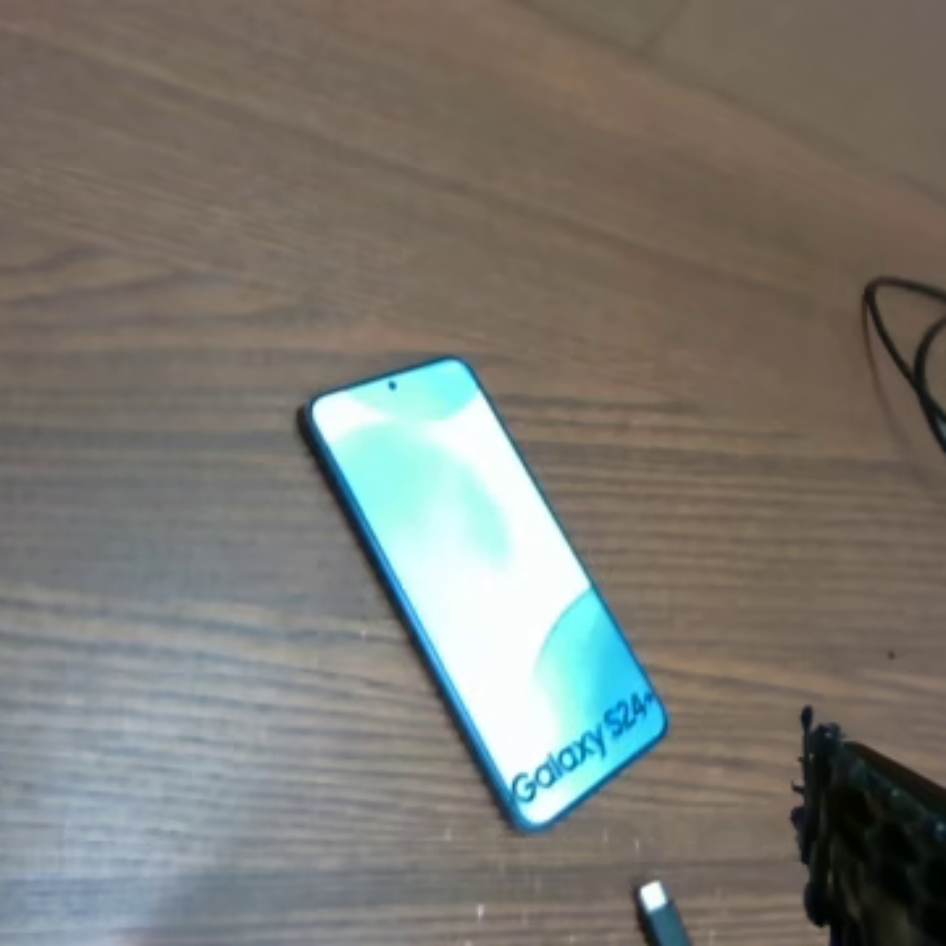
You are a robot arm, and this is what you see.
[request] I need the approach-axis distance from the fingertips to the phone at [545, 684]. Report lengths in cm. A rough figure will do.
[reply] 16 cm
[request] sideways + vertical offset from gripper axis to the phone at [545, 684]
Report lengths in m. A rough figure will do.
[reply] right: 0.05 m and down: 0.12 m
